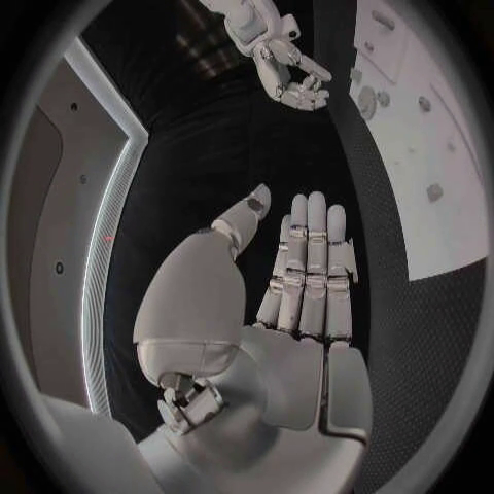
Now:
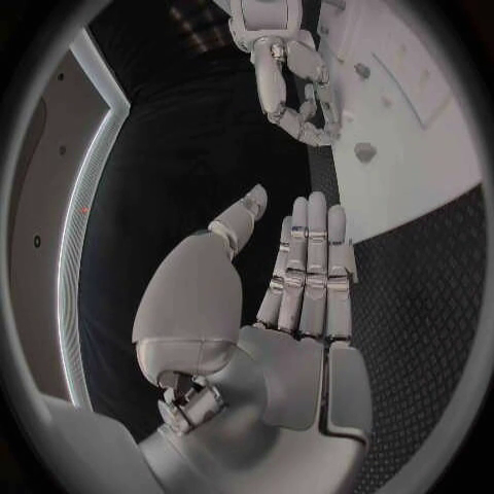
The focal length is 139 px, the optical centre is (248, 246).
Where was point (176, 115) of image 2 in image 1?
[196, 139]
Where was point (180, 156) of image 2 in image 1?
[204, 181]
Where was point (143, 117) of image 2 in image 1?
[163, 144]
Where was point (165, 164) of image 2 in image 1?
[189, 190]
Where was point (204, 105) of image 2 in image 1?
[223, 126]
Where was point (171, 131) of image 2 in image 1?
[192, 155]
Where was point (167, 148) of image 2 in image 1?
[190, 173]
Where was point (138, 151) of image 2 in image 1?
[160, 178]
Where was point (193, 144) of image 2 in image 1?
[217, 167]
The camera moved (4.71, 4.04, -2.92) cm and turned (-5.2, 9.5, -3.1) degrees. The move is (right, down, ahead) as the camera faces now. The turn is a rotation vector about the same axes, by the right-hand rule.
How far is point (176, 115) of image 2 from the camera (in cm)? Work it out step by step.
In image 1: (196, 139)
Lens distortion: too large to triangulate
Depth ≈ 83.5 cm
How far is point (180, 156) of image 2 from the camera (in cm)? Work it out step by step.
In image 1: (204, 181)
Lens distortion: too large to triangulate
Depth ≈ 72.2 cm
